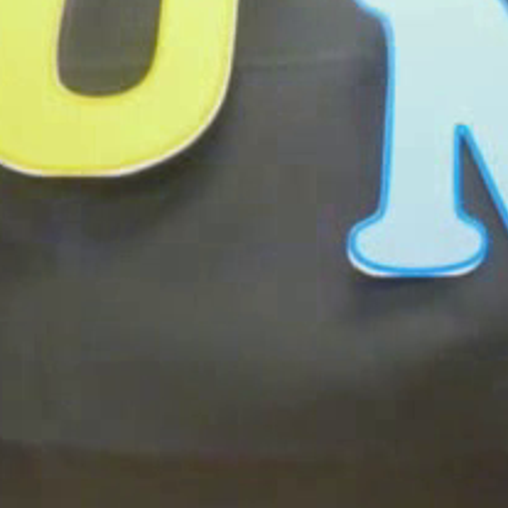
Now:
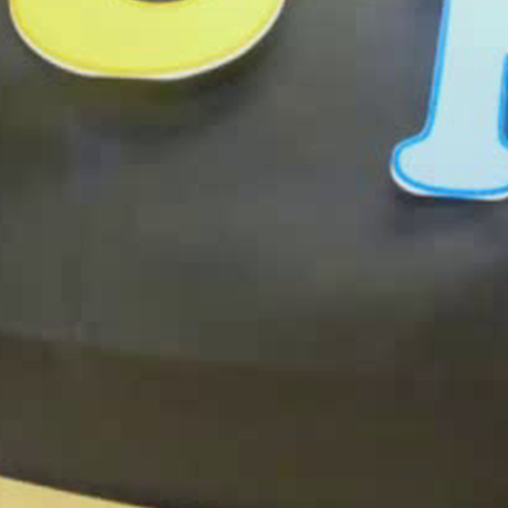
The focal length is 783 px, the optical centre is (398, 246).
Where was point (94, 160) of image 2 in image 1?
[53, 257]
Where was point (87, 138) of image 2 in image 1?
[46, 237]
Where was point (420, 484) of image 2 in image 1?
out of view
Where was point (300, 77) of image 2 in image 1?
[251, 162]
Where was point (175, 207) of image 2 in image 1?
[137, 301]
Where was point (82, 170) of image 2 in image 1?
[42, 268]
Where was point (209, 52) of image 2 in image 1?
[157, 145]
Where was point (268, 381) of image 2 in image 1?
[247, 469]
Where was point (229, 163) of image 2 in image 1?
[187, 253]
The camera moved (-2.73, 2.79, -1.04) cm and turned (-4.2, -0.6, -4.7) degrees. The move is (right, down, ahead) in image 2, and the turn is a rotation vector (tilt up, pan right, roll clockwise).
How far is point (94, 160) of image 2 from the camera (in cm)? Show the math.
Match in image 1: (53, 257)
Lens distortion: too large to triangulate
Estimated depth: about 71.0 cm
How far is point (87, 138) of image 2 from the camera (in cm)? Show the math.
Match in image 1: (46, 237)
Lens distortion: too large to triangulate
Estimated depth: about 70.9 cm
